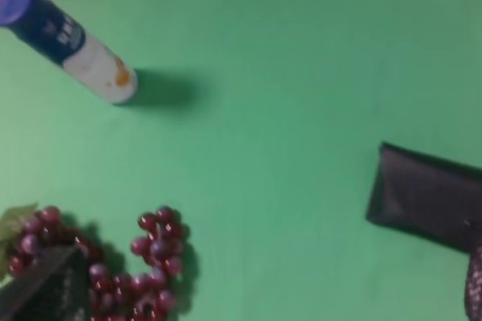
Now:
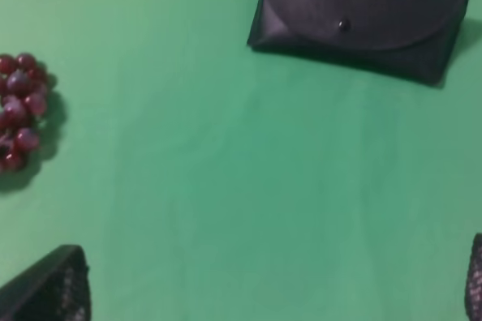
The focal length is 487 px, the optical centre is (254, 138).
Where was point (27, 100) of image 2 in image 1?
[166, 263]
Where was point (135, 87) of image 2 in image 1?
[258, 249]
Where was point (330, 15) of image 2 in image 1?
[454, 211]
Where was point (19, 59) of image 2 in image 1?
[158, 214]
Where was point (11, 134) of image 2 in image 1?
[154, 294]
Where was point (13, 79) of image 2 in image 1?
[155, 246]
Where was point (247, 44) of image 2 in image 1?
[366, 218]
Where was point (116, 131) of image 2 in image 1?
[241, 295]
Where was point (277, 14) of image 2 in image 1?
[397, 199]
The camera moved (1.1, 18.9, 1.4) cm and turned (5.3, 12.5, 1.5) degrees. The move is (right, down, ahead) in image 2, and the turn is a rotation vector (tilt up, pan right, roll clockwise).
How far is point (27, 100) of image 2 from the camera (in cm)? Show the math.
Same point in image 1: (166, 263)
Lens distortion: small
Without the rotation = (166, 263) rotated by (-5.3, -12.5, -1.5) degrees = (50, 327)
Disparity in y = 327 - 100 = 227 px
Pixels from centre = 327 - 138 = 189 px
Depth = (focal length * move down - pixels from centre * move ahead) / disparity = (487 * 18.9 - 189 * 1.4) / 227 = (9204.3 - 264.6) / 227 = 8939.7 / 227 = 39.4 cm
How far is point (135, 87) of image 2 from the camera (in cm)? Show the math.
Same point in image 1: (258, 249)
Lens distortion: small
Without the rotation = (258, 249) rotated by (-5.3, -12.5, -1.5) degrees = (153, 302)
Disparity in y = 302 - 87 = 215 px
Pixels from centre = 302 - 138 = 164 px
Depth = (focal length * move down - pixels from centre * move ahead) / disparity = (487 * 18.9 - 164 * 1.4) / 215 = (9204.3 - 229.6) / 215 = 8974.7 / 215 = 41.7 cm
